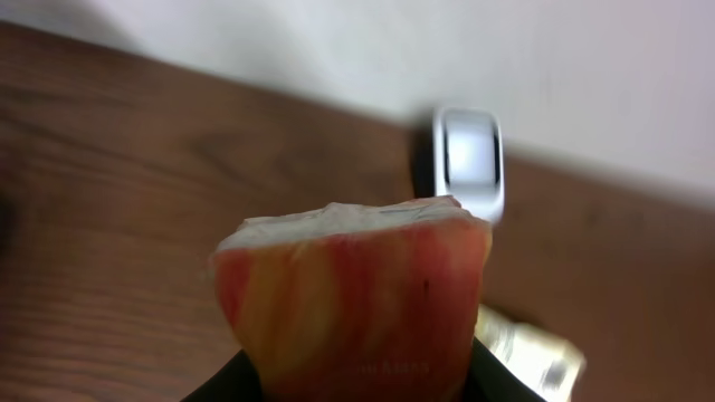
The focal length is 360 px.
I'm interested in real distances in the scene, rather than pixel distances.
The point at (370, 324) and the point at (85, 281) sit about fourteen inches from each other.
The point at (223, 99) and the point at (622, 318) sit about twenty-two inches from each other.
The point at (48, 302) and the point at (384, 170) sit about fourteen inches from each other.
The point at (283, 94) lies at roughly seventeen inches from the camera.
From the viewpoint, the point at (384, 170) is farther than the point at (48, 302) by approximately six inches.
